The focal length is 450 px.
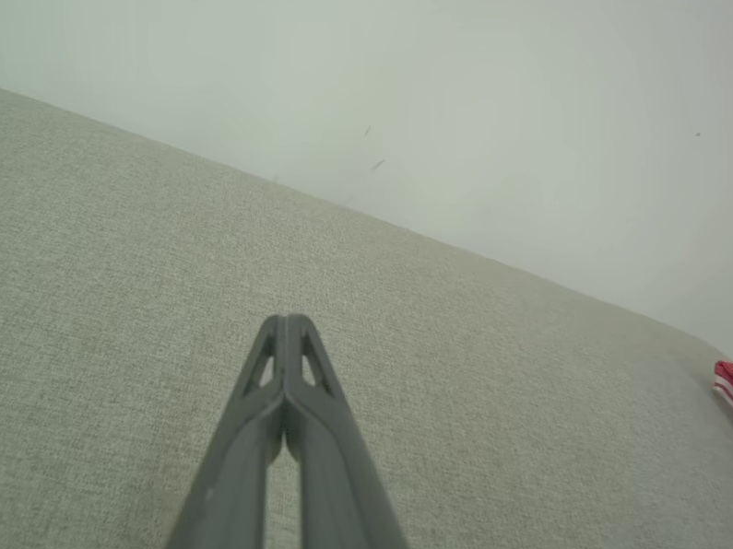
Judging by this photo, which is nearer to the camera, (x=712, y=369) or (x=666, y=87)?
(x=712, y=369)

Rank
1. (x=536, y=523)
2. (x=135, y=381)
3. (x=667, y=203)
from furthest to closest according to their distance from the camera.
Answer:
1. (x=667, y=203)
2. (x=536, y=523)
3. (x=135, y=381)

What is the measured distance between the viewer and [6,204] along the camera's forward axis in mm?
220

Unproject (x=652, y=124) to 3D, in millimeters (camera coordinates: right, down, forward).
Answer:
(355, -189, 635)

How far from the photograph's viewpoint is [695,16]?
1.857 ft

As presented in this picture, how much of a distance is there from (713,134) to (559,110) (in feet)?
0.723

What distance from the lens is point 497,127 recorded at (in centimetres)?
60.0

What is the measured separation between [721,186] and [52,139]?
32.67 inches

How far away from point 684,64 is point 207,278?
2.072ft

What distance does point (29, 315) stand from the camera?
0.575ft

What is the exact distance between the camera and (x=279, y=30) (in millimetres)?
486

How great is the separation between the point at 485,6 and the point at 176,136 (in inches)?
14.91

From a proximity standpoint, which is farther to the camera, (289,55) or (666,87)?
(666,87)

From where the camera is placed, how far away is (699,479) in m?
0.336

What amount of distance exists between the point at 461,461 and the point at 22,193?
0.287m

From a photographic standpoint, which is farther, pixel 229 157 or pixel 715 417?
pixel 229 157

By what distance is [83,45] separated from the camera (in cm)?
44.9

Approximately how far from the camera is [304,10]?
1.577 ft

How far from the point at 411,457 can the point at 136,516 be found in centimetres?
12.8

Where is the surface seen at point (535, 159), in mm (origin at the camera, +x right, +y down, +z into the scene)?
(214, -149, 636)

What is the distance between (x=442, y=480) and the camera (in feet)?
0.730

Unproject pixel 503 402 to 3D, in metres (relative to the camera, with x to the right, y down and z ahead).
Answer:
(0.080, 0.077, 0.288)

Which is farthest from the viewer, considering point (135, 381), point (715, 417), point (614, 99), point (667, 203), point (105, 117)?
point (667, 203)
